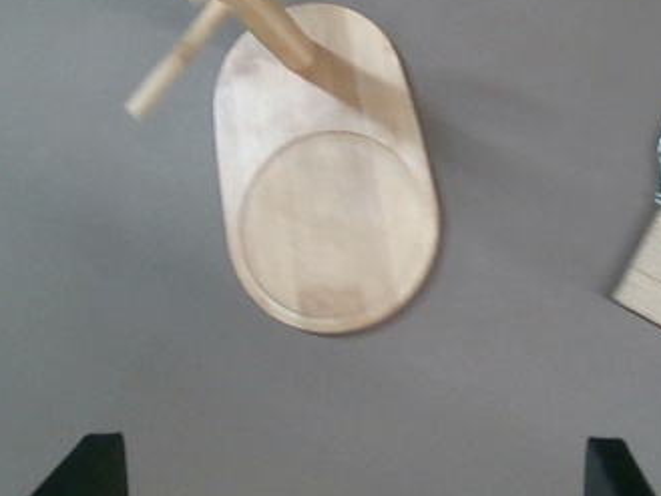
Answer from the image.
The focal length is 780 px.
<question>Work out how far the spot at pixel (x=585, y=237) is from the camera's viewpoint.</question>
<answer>45.8 cm</answer>
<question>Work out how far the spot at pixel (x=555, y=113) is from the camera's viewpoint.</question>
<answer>47.1 cm</answer>
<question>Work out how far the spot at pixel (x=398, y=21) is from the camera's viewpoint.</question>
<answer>50.7 cm</answer>
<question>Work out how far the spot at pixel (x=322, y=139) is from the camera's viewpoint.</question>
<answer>50.2 cm</answer>
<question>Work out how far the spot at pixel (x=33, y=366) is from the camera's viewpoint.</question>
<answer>55.3 cm</answer>
